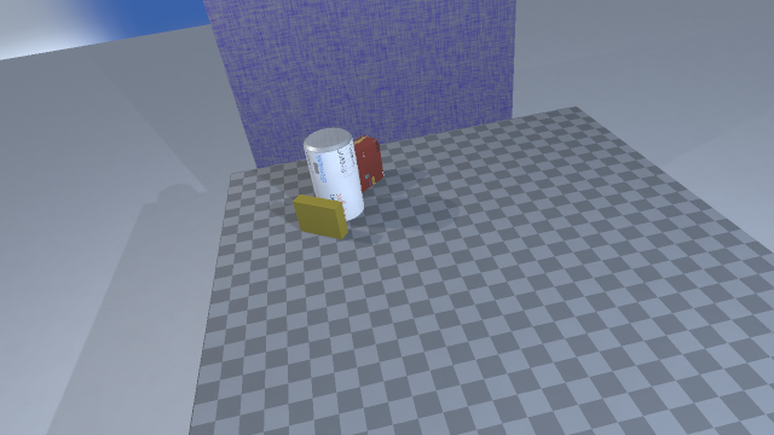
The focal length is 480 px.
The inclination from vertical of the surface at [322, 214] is 0 degrees.
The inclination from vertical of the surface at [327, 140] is 89 degrees.
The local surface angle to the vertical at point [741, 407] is 90 degrees.
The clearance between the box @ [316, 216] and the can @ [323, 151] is 0.9 cm.
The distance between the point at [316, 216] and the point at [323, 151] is 9.2 cm.
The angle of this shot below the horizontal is 36 degrees.
